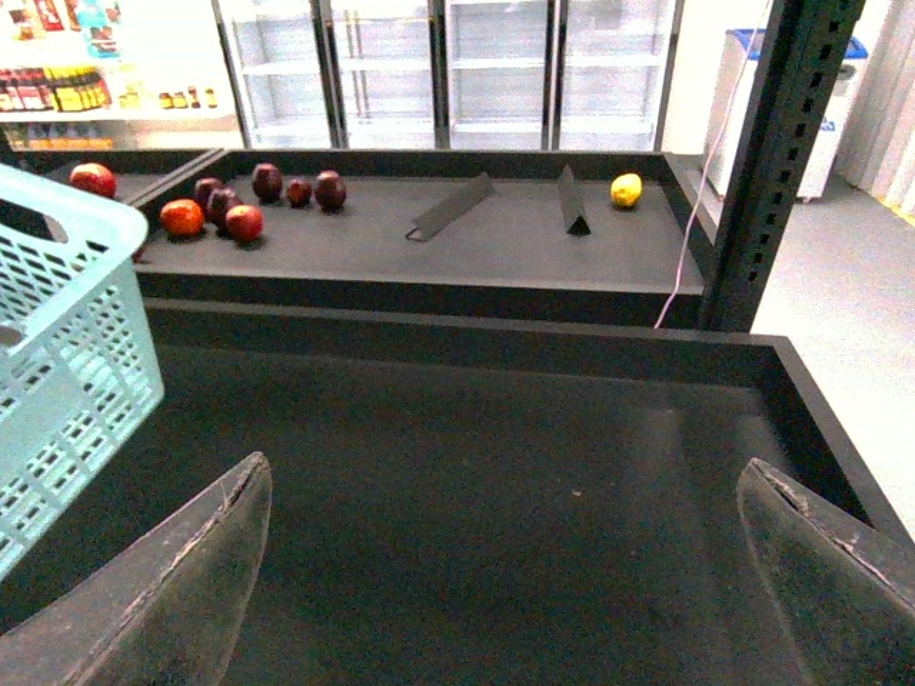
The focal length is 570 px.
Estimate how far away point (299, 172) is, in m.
1.561
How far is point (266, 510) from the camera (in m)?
0.102
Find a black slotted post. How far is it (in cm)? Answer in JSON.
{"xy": [764, 156], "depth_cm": 65.1}
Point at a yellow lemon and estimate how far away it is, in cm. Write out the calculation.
Position in the image: (624, 189)
Edges: (626, 173), (626, 209)
Apparent size = 209 − 173 = 36 px
Actual size ≈ 8.2 cm
Distance = focal length × actual size ÷ apparent size = 570 × 8.2 ÷ 36 = 129.8 cm
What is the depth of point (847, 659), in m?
0.076
